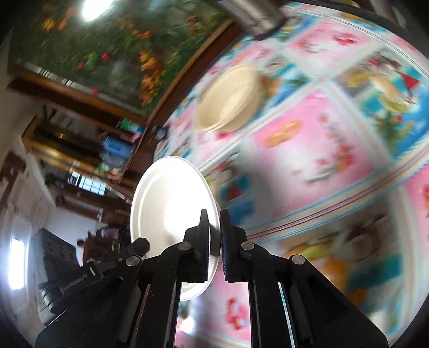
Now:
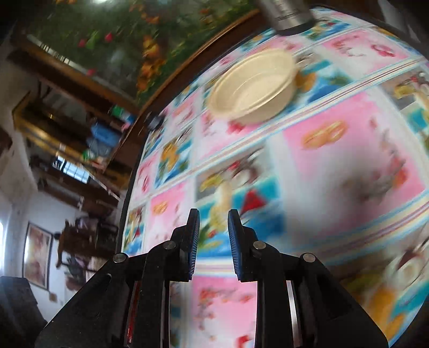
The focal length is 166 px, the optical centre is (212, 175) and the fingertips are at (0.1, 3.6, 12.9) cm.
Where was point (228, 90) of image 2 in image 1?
[212, 106]
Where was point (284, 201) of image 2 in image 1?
[254, 190]
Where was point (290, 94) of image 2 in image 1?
[258, 102]
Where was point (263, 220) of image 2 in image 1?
[238, 206]
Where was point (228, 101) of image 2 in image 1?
[212, 115]
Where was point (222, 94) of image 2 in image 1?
[206, 110]
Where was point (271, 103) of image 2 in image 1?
[243, 112]
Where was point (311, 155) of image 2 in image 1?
[273, 152]
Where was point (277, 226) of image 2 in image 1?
[248, 209]
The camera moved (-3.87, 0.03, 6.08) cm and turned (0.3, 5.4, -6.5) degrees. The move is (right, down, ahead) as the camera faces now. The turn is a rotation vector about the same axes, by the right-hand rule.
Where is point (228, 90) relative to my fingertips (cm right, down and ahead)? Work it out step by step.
Match in image 1: (212, 106)
Lens distortion: significant, but it mostly cancels in the depth
With the camera's turn undone = (212, 106) rotated by (-0.3, -5.4, 6.5) degrees = (204, 106)
Parallax in x = 204 − 228 = -24 px
Pixels from centre = 204 − 212 = -8 px
Depth = (focal length × move right − pixels from centre × move ahead) / parallax = (166 × (-3.87) − (-8) × 6.08) / (-24) = (-642.42 − (-48.64)) / (-24) = -593.78 / (-24) = 24.7 cm
Right of the camera ≈ 2.7 cm
Down from the camera ≈ -13.9 cm
From the fingertips = (right, down, depth) − fingertips = (2.7, -13.9, 24.7) − (0.1, 3.6, 12.9) = (2.6, -17.5, 11.8) cm
Would closing now pinch that exact spot? no
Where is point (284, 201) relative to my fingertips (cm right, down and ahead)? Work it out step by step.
Match in image 1: (254, 190)
Lens distortion: too large to triangulate
Depth by eye ≈ 14.3 cm
Right of the camera ≈ 6.8 cm
Down from the camera ≈ 2.5 cm
From the fingertips = (right, down, depth) − fingertips = (6.8, 2.5, 14.3) − (0.1, 3.6, 12.9) = (6.7, -1.1, 1.4) cm
Would closing now pinch that exact spot? no
